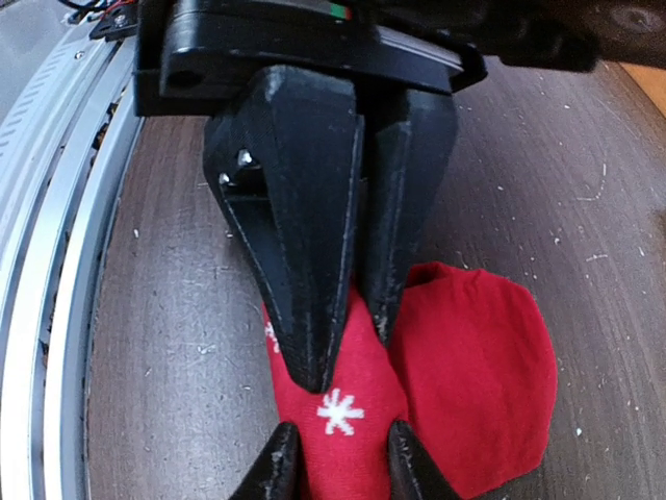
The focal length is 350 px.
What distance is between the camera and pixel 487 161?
176 millimetres

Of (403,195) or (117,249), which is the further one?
(117,249)

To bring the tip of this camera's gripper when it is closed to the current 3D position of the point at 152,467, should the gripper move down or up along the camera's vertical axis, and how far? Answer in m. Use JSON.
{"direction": "down", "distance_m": 0.024}

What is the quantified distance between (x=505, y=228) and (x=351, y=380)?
114mm

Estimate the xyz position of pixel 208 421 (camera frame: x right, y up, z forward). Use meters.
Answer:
(-0.046, -0.062, 0.109)

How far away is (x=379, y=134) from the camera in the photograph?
0.08 meters

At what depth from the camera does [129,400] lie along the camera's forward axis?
0.11m

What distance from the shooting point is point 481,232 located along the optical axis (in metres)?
0.15

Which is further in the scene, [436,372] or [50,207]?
[50,207]

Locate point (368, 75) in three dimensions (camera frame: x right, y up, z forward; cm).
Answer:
(0.7, 3.7, 7.1)

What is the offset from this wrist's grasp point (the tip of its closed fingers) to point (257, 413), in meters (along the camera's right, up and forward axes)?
(-0.030, -0.003, 0.021)

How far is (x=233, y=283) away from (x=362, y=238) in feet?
0.22

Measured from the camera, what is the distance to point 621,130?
0.21m

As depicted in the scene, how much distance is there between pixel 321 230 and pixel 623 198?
21.4 centimetres

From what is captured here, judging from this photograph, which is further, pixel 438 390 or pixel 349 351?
pixel 438 390

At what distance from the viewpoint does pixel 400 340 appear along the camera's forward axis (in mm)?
113

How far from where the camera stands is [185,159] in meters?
0.16

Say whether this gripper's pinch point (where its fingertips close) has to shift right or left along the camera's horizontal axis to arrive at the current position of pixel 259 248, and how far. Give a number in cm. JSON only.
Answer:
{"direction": "left", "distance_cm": 2.4}

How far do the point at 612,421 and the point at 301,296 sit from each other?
5.96 inches

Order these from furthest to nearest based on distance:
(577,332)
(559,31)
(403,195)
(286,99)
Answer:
1. (577,332)
2. (403,195)
3. (286,99)
4. (559,31)

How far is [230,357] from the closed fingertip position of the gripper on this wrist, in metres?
0.05

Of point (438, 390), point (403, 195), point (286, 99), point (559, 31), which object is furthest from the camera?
point (438, 390)

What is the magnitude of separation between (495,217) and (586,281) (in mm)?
58

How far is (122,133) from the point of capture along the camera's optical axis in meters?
0.17

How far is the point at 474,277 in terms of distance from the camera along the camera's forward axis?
12.3 cm

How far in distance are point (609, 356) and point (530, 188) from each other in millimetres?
97

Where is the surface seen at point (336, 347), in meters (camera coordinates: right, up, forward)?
(0.000, -0.025, 0.085)
